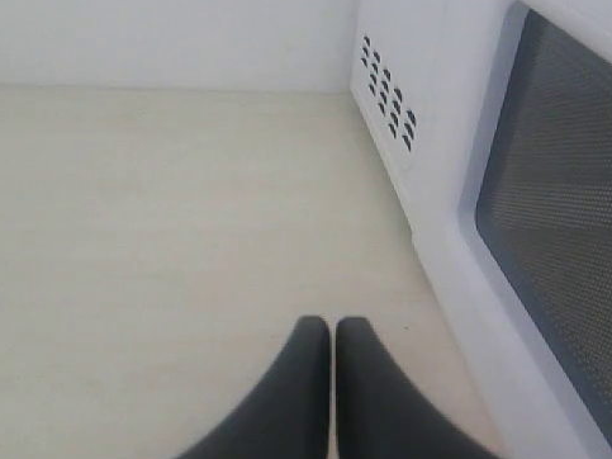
From where this photo was taken, how far away is the point at column 580, row 6? I need it in mm. Leave out the unit. Answer: 236
please estimate depth for the point at column 128, row 265
I need it in mm. Leave out the unit. Answer: 420
Tell me how far into the scene the point at column 439, row 434 sits, measured from the camera. I need it in mm. Leave out the unit. Answer: 73
Estimate the camera's range to the point at column 549, row 58. I need it in mm. Leave out the unit. Answer: 271
Please compute the straight-line distance between the point at column 507, row 188 and the point at column 439, row 434. I need it in mm. Leave out the unit. Answer: 261
The point at column 549, row 58 to the point at column 33, row 438, how far? I need it in mm. Leave out the unit. Answer: 298
In three-dimensional space, how far apart are the point at column 411, row 282 and the point at column 128, row 265? I need it in mm. Leave out the unit. Answer: 188
What's the camera's distance to the point at column 33, row 438? I need it in mm. Leave out the unit. Answer: 312
